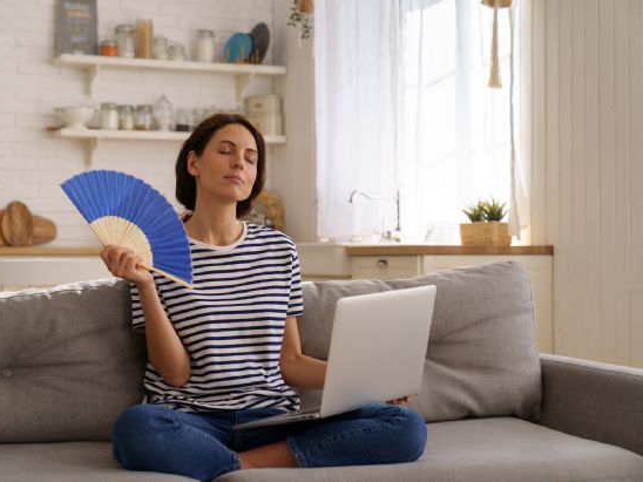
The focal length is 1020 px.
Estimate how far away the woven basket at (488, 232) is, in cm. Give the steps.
Edge pixels: (459, 233), (510, 233)
Real size ≈ 21.1 cm
Apparent size = 510 − 459 = 51 px
Depth = focal length × real size ÷ apparent size = 1020 × 21.1 ÷ 51 = 422.0 cm
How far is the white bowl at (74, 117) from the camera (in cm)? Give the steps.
Edge pixels: (54, 111), (94, 111)
Real size ≈ 23.6 cm
Apparent size = 94 − 54 = 40 px
Depth = focal length × real size ÷ apparent size = 1020 × 23.6 ÷ 40 = 601.8 cm
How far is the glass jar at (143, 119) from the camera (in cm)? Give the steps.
Edge pixels: (143, 104), (143, 130)
Real size ≈ 15.9 cm
Apparent size = 130 − 104 = 26 px
Depth = focal length × real size ÷ apparent size = 1020 × 15.9 ÷ 26 = 623.8 cm
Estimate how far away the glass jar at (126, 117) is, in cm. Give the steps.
Edge pixels: (125, 105), (126, 130)
Real size ≈ 15.4 cm
Apparent size = √((126 − 125)² + (130 − 105)²) = 25 px
Depth = focal length × real size ÷ apparent size = 1020 × 15.4 ÷ 25 = 628.3 cm
